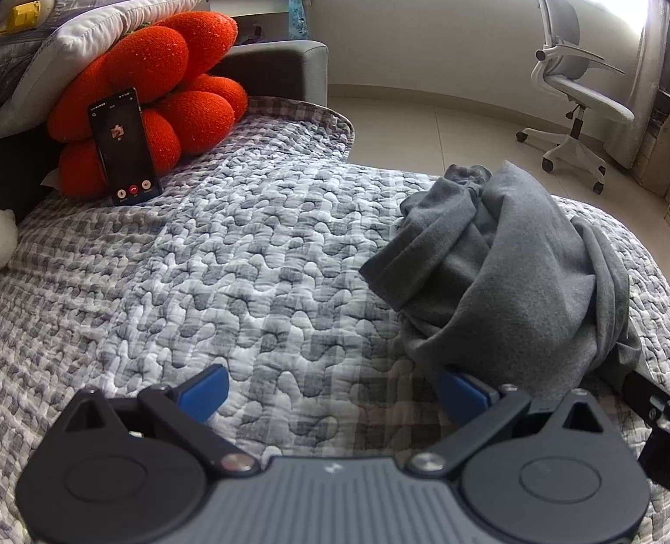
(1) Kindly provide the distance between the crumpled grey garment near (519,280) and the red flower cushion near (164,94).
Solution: Estimated: 515 millimetres.
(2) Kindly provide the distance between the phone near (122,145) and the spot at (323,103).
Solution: Estimated: 484 millimetres.
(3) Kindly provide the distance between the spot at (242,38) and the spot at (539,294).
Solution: Estimated: 1885 millimetres.
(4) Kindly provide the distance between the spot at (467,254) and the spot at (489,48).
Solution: Estimated: 2045 millimetres.
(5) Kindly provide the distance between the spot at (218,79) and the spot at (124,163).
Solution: Estimated: 246 millimetres.
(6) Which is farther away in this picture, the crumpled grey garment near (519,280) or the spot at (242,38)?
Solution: I think the spot at (242,38).
